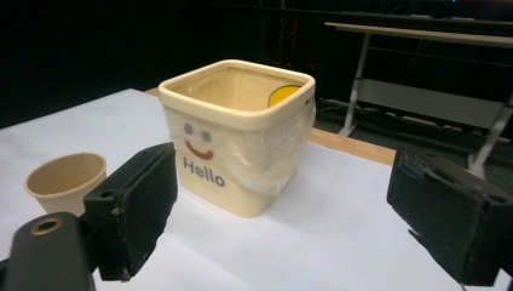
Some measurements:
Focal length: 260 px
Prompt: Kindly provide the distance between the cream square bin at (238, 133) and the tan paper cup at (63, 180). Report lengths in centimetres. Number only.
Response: 21.0

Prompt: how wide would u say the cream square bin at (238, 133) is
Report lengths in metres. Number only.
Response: 0.169

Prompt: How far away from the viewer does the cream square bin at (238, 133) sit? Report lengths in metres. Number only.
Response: 0.265

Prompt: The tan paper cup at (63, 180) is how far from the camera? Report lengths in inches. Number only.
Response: 11.7

